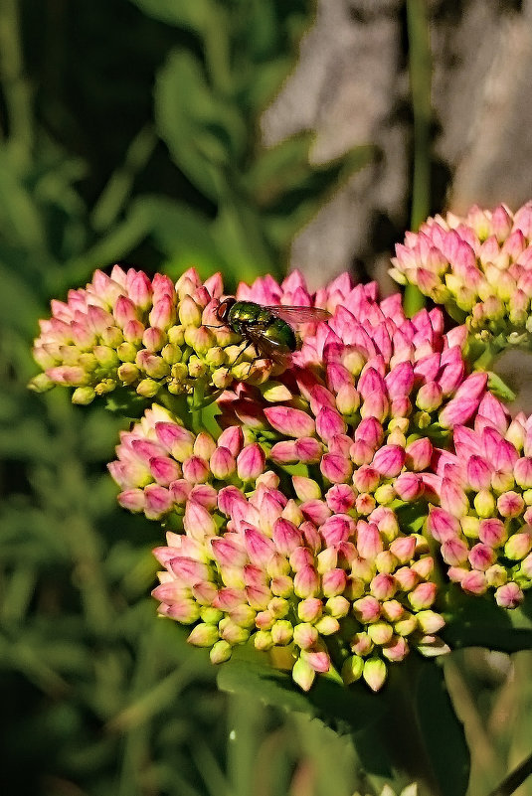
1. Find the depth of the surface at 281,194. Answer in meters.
0.186
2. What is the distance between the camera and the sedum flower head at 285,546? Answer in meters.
0.126
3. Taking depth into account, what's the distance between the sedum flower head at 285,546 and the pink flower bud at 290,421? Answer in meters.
0.013
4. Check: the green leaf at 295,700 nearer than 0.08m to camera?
No.
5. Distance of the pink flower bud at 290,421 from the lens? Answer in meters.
0.132
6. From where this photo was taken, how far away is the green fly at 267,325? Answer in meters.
0.136
